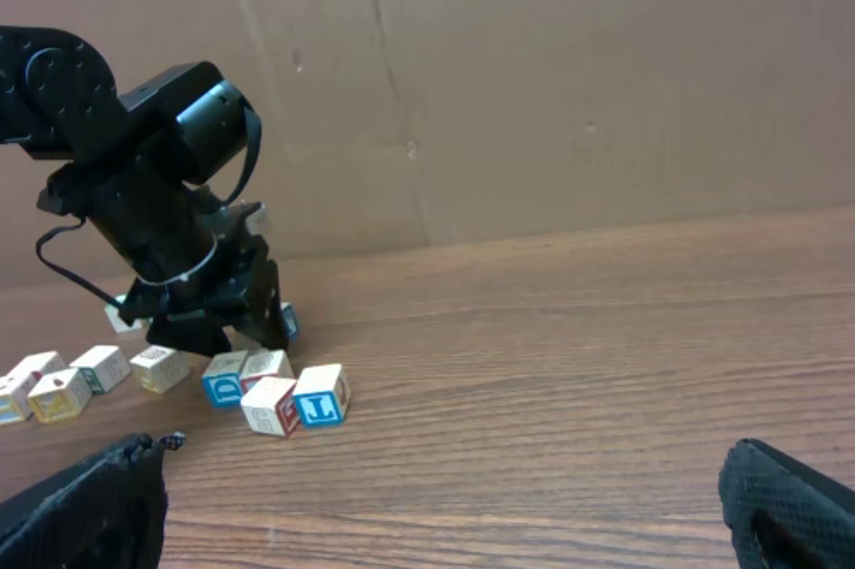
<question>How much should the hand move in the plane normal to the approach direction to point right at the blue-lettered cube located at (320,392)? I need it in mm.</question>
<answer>95 mm to the left, 172 mm down</answer>
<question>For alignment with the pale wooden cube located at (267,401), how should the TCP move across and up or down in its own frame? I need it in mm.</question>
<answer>132 mm to the left, 178 mm down</answer>
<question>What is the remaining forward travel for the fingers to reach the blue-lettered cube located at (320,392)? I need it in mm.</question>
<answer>240 mm</answer>
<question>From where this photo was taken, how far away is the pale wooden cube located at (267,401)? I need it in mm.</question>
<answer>386 mm</answer>
